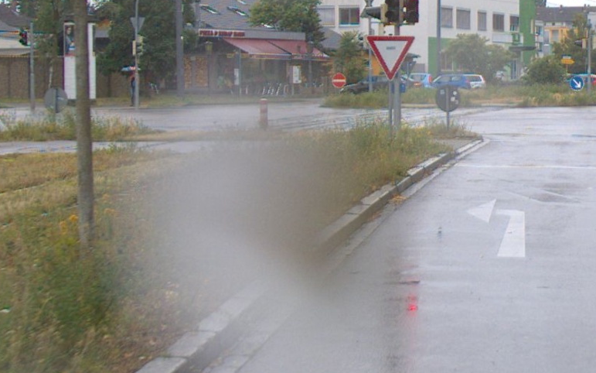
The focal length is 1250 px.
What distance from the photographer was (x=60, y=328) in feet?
20.8

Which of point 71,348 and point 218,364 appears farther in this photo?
point 218,364

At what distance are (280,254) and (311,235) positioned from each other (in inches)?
44.5

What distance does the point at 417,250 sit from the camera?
2123 centimetres

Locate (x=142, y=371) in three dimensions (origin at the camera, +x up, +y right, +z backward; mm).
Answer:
(-851, -741, -6360)

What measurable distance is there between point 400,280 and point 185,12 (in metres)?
51.9

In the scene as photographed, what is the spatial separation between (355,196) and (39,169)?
7.36 metres

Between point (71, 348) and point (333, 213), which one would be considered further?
point (333, 213)

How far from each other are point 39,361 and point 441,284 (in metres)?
15.3

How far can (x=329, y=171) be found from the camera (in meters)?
16.5

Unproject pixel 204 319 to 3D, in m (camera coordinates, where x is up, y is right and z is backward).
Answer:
(-0.73, -0.53, -7.46)

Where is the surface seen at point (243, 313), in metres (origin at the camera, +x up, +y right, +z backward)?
(-0.71, -0.31, -7.55)

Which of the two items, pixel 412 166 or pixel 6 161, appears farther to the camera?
pixel 6 161

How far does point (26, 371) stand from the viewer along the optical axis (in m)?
5.73

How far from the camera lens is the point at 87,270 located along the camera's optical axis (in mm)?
7857

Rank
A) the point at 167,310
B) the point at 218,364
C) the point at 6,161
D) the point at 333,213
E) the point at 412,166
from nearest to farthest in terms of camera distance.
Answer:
the point at 218,364, the point at 167,310, the point at 333,213, the point at 412,166, the point at 6,161

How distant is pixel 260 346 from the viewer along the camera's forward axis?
7.27 metres

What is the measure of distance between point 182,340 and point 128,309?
2.11 ft

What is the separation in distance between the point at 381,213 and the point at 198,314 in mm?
6653

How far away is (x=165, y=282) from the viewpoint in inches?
329

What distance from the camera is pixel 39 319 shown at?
627 cm

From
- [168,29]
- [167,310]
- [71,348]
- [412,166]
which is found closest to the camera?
[71,348]

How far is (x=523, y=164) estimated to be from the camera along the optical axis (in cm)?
2085
